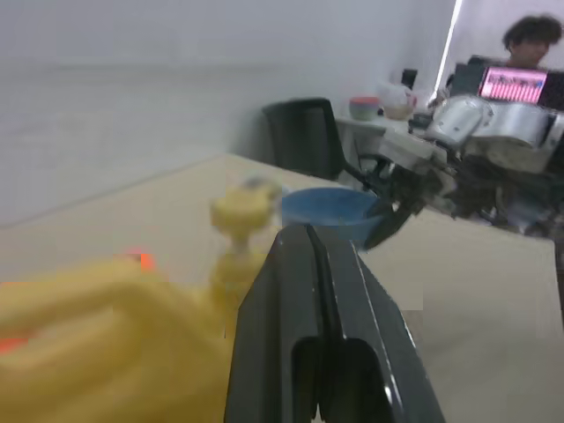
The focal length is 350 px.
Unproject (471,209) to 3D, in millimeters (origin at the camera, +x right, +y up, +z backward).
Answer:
(180, 3, -328)

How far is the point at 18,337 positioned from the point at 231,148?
0.839 m

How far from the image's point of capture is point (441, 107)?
0.331 m

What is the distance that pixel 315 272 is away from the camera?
7.0cm

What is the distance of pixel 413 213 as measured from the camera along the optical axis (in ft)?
1.091

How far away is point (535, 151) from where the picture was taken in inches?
11.84

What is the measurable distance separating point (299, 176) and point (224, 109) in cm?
26.4

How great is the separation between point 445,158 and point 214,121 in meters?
0.675

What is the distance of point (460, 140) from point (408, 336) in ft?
0.979

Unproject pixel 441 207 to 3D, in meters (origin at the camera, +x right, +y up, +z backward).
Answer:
(0.152, 0.005, -0.331)

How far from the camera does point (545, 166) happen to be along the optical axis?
0.994 ft

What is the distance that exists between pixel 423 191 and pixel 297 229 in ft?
0.896

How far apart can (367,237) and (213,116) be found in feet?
2.164

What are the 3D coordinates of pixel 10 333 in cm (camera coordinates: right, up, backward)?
(-10.4, -4.6, -13.1)

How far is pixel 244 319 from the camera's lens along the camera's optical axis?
0.066 metres

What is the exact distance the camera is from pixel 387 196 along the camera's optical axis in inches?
13.33

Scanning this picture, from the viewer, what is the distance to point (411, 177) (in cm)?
32.5

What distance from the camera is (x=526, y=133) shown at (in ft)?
0.976
